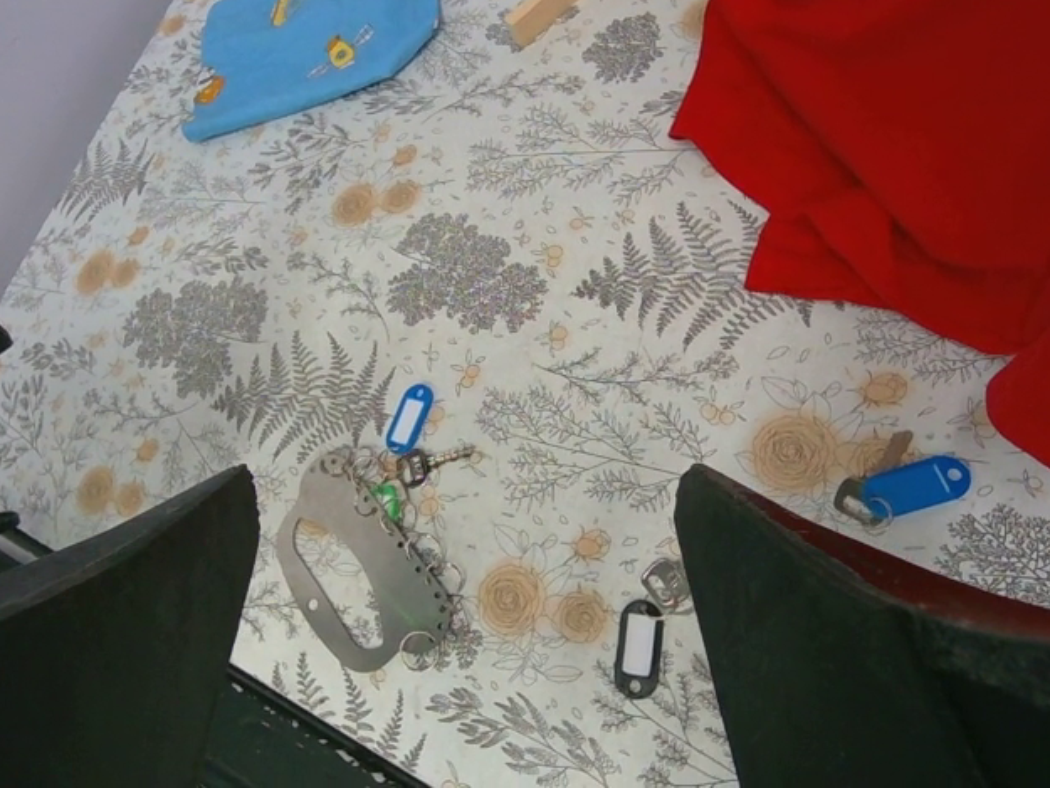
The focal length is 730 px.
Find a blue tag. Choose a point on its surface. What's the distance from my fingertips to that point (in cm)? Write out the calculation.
Where the fingertips would meet: pixel (464, 482), depth ≈ 14.9 cm
Blue tag: pixel (924, 484), depth ≈ 34.8 cm
Forward = object depth - fingertip depth = 34.8 - 14.9 = 19.9 cm
Right of the fingertips ≈ 22.1 cm
Down from the fingertips ≈ 2.6 cm
Total distance = √(forward² + right² + down²) = √(19.9² + 22.1² + 2.6²) = 29.9 cm
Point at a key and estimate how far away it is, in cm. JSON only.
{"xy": [419, 464], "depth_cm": 46.3}
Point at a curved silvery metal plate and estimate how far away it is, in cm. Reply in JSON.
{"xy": [335, 503], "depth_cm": 47.7}
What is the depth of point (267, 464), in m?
0.51
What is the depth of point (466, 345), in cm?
48.4
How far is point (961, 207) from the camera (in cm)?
34.3
